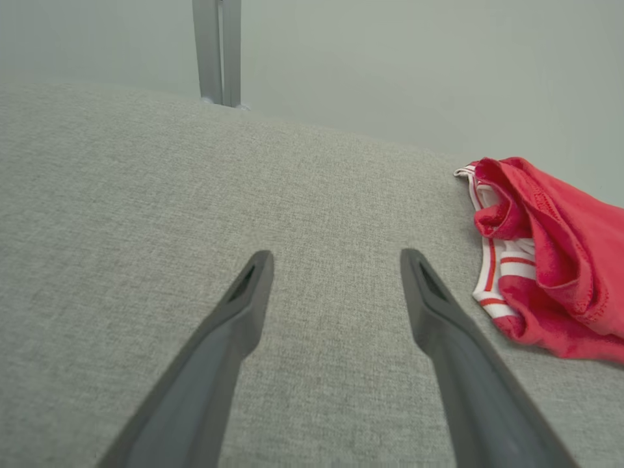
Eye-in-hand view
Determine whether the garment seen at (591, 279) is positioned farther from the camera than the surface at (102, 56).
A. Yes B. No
B.

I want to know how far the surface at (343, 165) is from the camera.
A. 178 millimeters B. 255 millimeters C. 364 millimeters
B.

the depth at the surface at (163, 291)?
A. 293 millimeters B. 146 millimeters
B.

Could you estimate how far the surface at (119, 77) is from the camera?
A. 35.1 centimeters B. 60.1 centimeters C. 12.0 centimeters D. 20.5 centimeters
B.

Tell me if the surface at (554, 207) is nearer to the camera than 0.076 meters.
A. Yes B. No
B.

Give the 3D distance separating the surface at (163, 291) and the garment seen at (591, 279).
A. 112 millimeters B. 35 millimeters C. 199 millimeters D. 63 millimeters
C.

